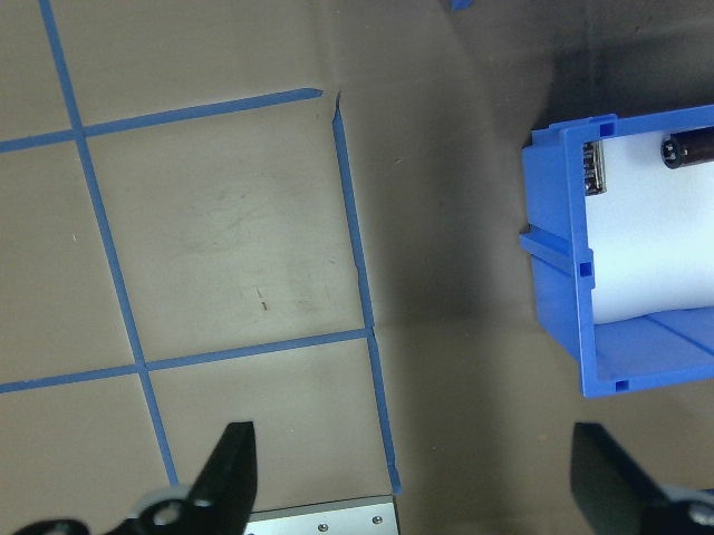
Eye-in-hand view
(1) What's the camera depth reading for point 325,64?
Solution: 47.1 cm
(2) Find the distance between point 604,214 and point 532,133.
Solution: 10.6 cm
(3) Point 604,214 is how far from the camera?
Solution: 49.5 cm
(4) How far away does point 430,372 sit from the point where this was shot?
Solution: 53.9 cm
